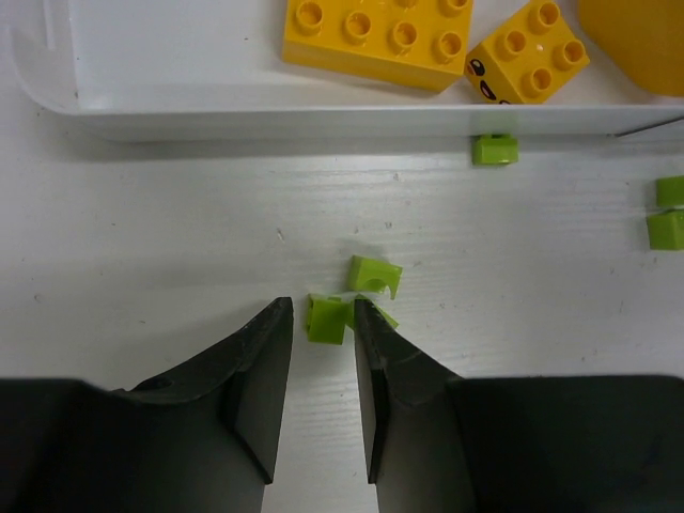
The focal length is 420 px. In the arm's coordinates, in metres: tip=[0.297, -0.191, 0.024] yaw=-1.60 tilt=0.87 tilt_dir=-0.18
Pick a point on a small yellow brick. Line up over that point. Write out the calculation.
Small yellow brick: pixel (532, 53)
Going straight down, the gripper lands at: (326, 307)
Error right in the picture ≈ 0.074 m
Error up in the picture ≈ 0.090 m
Picture right, in the arm's axes = (cos(yaw), sin(yaw)) = (cos(-1.60), sin(-1.60)) = (-0.029, -1.000)
Picture up, in the arm's axes = (-sin(yaw), cos(yaw)) = (1.000, -0.029)
Move = error right * picture right + error up * picture up = 0.074 * (-0.029, -1.000) + 0.090 * (1.000, -0.029) = (0.088, -0.077) m
Goal = tip + move = (0.297, -0.191) + (0.088, -0.077) = (0.385, -0.268) m
Length of the move = sqrt(0.088^2 + (-0.077)^2) = 0.117 m
Lined up already (within 0.02 m)? 0.117 >= 0.02, so no
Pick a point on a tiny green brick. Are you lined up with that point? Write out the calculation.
Tiny green brick: pixel (666, 227)
Going straight down, the gripper lands at: (326, 307)
Error right in the picture ≈ 0.153 m
Error up in the picture ≈ 0.028 m
Picture right, in the arm's axes = (cos(yaw), sin(yaw)) = (cos(-1.60), sin(-1.60)) = (-0.029, -1.000)
Picture up, in the arm's axes = (-sin(yaw), cos(yaw)) = (1.000, -0.029)
Move = error right * picture right + error up * picture up = 0.153 * (-0.029, -1.000) + 0.028 * (1.000, -0.029) = (0.024, -0.154) m
Goal = tip + move = (0.297, -0.191) + (0.024, -0.154) = (0.321, -0.345) m
Length of the move = sqrt(0.024^2 + (-0.154)^2) = 0.156 m
Lined up (within 0.02 m)? 0.156 >= 0.02, so no
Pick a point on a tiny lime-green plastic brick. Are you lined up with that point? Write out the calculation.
Tiny lime-green plastic brick: pixel (371, 275)
Going straight down, the gripper lands at: (326, 307)
Error right in the picture ≈ 0.017 m
Error up in the picture ≈ 0.010 m
Picture right, in the arm's axes = (cos(yaw), sin(yaw)) = (cos(-1.60), sin(-1.60)) = (-0.029, -1.000)
Picture up, in the arm's axes = (-sin(yaw), cos(yaw)) = (1.000, -0.029)
Move = error right * picture right + error up * picture up = 0.017 * (-0.029, -1.000) + 0.010 * (1.000, -0.029) = (0.010, -0.017) m
Goal = tip + move = (0.297, -0.191) + (0.010, -0.017) = (0.307, -0.208) m
Length of the move = sqrt(0.010^2 + (-0.017)^2) = 0.01972 m
Lined up (within 0.02 m)? 0.01972 < 0.02, so yes
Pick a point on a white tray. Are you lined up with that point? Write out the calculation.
White tray: pixel (145, 68)
Going straight down, the gripper lands at: (326, 307)
Error right in the picture ≈ -0.063 m
Error up in the picture ≈ 0.085 m
Picture right, in the arm's axes = (cos(yaw), sin(yaw)) = (cos(-1.60), sin(-1.60)) = (-0.029, -1.000)
Picture up, in the arm's axes = (-sin(yaw), cos(yaw)) = (1.000, -0.029)
Move = error right * picture right + error up * picture up = -0.063 * (-0.029, -1.000) + 0.085 * (1.000, -0.029) = (0.087, 0.061) m
Goal = tip + move = (0.297, -0.191) + (0.087, 0.061) = (0.384, -0.130) m
Length of the move = sqrt(0.087^2 + 0.061^2) = 0.106 m
Lined up (within 0.02 m)? 0.106 >= 0.02, so no
